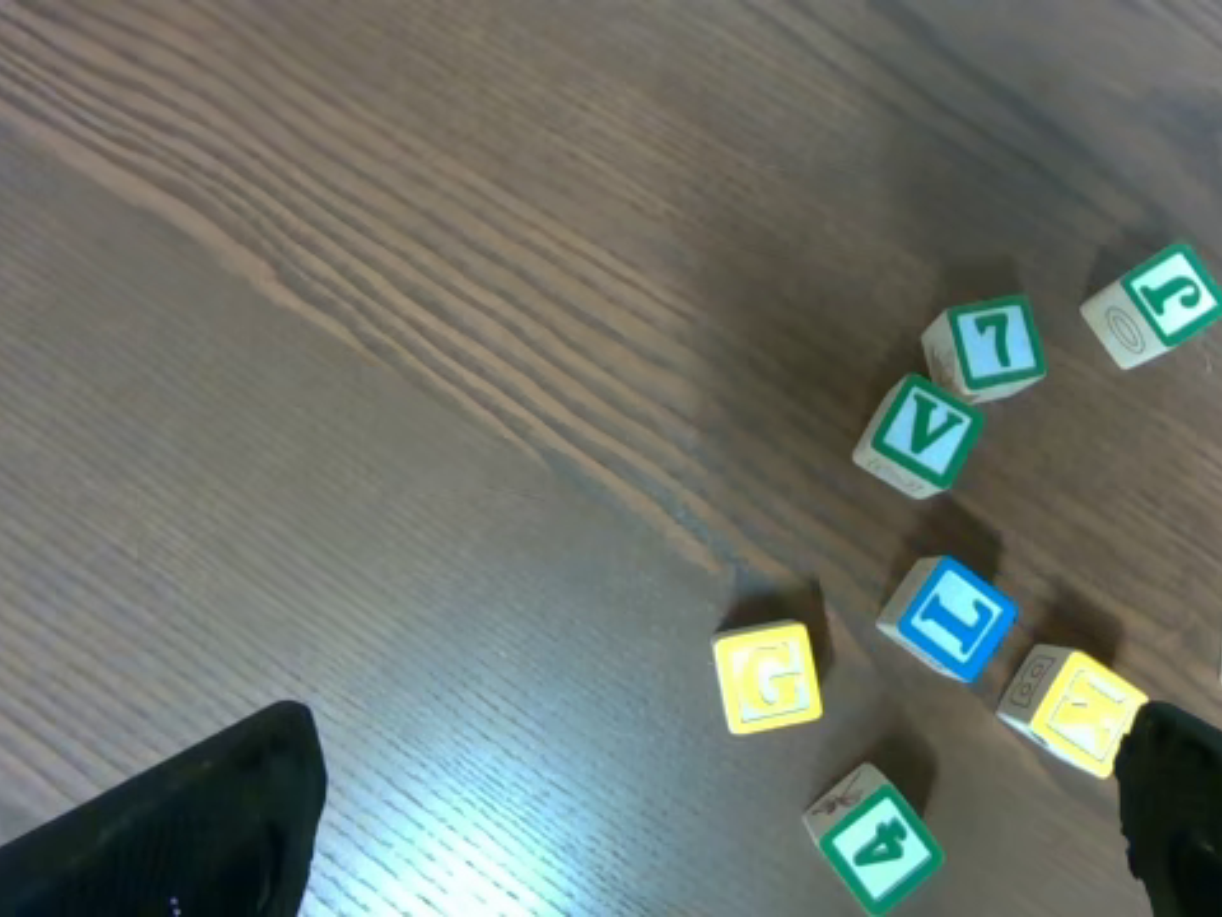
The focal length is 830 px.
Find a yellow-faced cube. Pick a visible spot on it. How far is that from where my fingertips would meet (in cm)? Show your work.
Where the fingertips would meet: at (706, 752), depth ≈ 9.5 cm
Yellow-faced cube: at (762, 653), depth ≈ 26.3 cm
Ahead = object depth - fingertip depth = 26.3 - 9.5 = 16.8 cm
Right of the fingertips ≈ 1.6 cm
Down from the fingertips ≈ 2.8 cm
Total distance = √(ahead² + right² + down²) = √(16.8² + 1.6² + 2.8²) = 17.1 cm
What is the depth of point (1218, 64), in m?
0.334
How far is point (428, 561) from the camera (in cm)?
29.3
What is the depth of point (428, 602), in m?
0.291
